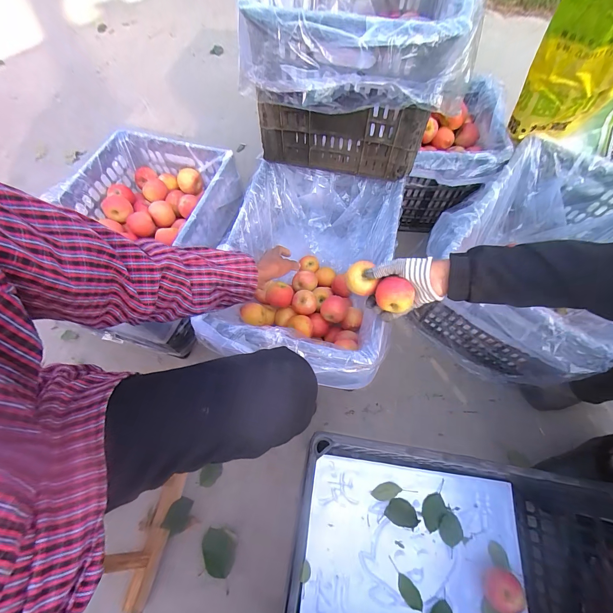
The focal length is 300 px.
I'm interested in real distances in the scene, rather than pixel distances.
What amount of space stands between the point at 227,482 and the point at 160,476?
1.243 ft

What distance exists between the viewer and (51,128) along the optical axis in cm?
119.1

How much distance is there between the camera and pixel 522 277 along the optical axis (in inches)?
15.68

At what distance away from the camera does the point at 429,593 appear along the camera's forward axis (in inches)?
22.32

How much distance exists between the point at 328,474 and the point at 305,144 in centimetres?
71.7

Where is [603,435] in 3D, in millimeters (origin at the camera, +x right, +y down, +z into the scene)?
(580, 252, 585)

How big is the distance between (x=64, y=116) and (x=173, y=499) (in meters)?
1.476

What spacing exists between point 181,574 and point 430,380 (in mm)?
673

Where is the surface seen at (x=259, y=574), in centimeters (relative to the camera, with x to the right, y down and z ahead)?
(-9.1, 52.1, 58.2)

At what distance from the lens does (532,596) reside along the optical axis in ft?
1.892

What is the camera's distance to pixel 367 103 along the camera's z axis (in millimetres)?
490

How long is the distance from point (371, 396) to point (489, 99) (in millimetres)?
785

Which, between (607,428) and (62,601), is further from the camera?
(607,428)

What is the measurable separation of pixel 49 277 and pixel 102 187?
0.653 metres

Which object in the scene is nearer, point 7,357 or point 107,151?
point 7,357

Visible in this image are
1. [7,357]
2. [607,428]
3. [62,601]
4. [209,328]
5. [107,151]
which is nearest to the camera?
[7,357]

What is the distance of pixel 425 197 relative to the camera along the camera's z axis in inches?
32.15

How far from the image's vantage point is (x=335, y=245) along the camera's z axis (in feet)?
2.992

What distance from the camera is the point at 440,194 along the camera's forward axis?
0.791 meters

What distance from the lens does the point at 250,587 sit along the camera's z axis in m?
0.571

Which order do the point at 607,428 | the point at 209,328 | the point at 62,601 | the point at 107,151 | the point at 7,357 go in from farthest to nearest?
1. the point at 107,151
2. the point at 607,428
3. the point at 209,328
4. the point at 62,601
5. the point at 7,357

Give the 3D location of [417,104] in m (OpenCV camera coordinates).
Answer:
(0.171, -0.312, 0.461)

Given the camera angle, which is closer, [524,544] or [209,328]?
[209,328]
